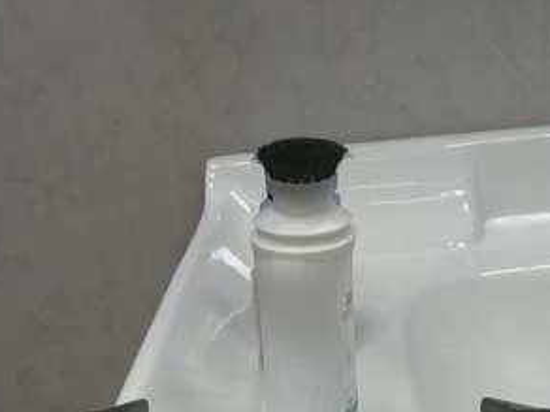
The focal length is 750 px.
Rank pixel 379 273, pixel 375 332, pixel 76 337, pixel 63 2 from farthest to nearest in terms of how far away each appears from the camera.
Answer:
1. pixel 76 337
2. pixel 63 2
3. pixel 379 273
4. pixel 375 332

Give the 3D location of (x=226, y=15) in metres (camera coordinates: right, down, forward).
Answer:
(-0.037, -0.145, 0.575)

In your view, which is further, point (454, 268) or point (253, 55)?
point (253, 55)

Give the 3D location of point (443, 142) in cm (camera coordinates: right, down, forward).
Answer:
(13.3, -5.0, 58.5)

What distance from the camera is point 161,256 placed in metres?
0.637

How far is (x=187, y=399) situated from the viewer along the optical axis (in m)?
0.313

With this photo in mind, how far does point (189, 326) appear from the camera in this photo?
36.9 cm

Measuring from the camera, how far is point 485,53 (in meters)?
0.576

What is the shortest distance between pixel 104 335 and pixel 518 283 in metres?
0.363

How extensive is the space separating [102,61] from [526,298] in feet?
1.196

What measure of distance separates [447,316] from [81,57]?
0.342 meters

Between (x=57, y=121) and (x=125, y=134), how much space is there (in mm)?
56

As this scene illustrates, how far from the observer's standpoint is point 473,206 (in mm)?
564

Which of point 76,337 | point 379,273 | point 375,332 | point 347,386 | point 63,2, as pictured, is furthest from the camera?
point 76,337

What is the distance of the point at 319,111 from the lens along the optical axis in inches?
23.38

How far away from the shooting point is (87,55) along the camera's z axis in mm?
587

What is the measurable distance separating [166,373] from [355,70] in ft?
1.094

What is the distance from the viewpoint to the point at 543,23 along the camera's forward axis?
1.865ft

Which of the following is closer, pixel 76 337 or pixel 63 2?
pixel 63 2

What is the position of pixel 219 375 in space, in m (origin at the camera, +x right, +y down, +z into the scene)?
(-0.026, 0.079, 0.339)

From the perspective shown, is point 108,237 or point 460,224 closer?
point 460,224

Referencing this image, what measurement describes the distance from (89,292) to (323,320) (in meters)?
0.425

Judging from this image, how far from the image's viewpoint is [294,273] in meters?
0.258
